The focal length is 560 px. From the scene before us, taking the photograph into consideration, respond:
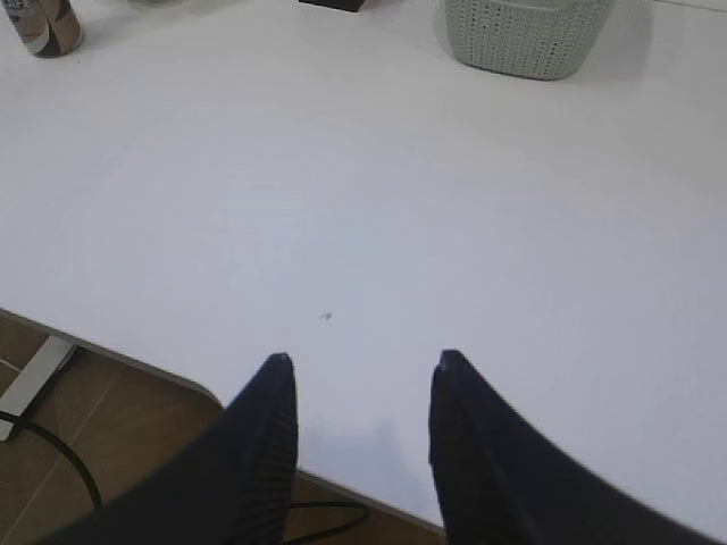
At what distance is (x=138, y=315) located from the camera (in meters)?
0.385

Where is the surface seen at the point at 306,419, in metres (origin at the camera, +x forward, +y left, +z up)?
(0.337, 0.036, -0.102)

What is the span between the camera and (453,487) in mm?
99

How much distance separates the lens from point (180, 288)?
39.7 centimetres

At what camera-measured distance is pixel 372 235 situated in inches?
16.62

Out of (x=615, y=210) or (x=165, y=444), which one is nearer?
(x=615, y=210)

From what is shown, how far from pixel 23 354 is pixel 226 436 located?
1300mm

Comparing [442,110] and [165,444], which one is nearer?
[442,110]

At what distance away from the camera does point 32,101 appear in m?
0.529

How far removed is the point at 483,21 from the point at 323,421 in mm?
368

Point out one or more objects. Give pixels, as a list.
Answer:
- black cable [70,454]

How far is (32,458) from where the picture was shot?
1.050m

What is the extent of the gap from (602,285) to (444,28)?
334 mm

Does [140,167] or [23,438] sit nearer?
[140,167]

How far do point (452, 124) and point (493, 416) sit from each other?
0.435 metres

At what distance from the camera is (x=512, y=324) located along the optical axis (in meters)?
0.373

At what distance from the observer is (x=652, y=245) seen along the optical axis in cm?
40.9

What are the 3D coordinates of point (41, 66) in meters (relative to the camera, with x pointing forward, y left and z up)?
(0.563, 0.325, 0.184)
